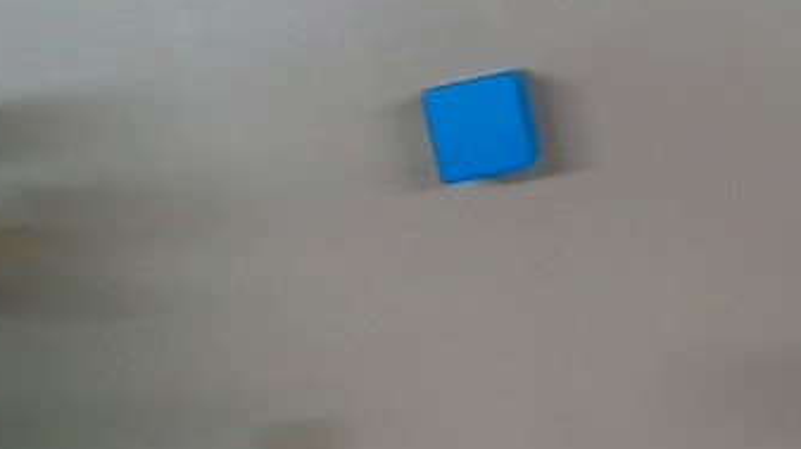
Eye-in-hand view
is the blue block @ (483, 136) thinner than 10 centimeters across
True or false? true
